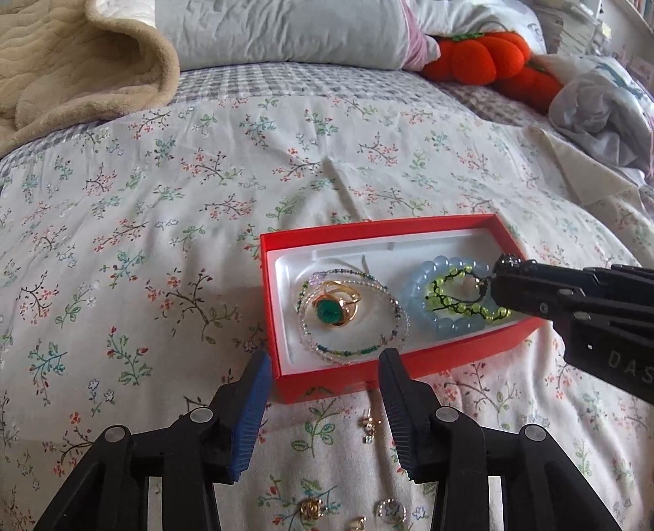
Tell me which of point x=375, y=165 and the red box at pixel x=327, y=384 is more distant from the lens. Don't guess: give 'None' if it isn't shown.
point x=375, y=165
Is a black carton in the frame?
Nope.
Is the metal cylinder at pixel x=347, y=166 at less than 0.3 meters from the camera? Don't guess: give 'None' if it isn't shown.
None
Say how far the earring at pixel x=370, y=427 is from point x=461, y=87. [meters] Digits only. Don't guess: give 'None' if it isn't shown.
0.804
